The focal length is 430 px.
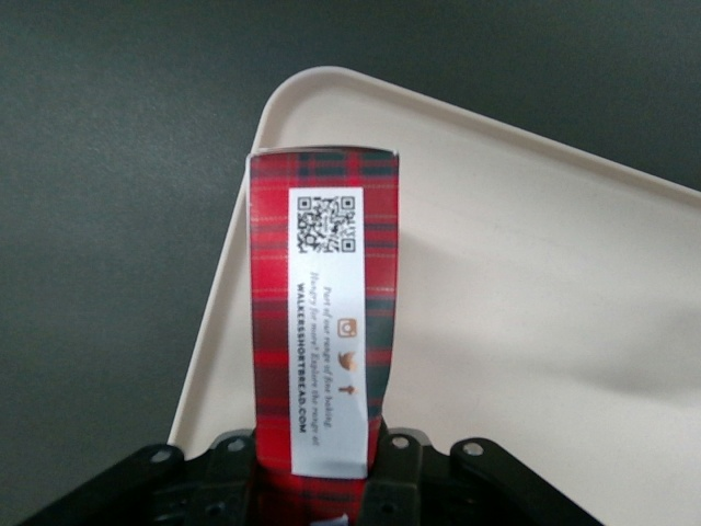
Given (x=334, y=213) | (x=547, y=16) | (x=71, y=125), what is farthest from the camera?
(x=547, y=16)

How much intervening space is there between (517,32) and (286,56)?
0.12m

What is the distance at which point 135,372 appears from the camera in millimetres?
208

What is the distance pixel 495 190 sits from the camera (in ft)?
0.75

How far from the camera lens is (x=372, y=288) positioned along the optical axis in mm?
98

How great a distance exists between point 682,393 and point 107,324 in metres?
0.31

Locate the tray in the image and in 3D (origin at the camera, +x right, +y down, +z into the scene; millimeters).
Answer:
[527, 329], at (95, 33, 231)

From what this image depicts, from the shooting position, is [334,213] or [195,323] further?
[195,323]

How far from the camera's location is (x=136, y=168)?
0.678 feet

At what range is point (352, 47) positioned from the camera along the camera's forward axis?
218 mm

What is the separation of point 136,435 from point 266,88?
0.18 meters

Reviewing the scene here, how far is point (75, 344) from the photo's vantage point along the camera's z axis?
0.20m

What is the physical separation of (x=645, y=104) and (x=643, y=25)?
0.143 feet

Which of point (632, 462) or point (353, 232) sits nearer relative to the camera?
point (353, 232)

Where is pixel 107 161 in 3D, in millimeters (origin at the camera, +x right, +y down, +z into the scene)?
(-119, -52, 205)

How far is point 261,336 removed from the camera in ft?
0.33

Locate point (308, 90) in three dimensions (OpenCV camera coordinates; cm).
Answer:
(-2.3, -8.9, 21.2)

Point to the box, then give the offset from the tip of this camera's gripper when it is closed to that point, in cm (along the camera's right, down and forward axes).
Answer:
(322,317), offset (0.5, -4.1, -6.5)

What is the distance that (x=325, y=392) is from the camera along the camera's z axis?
10.0 cm
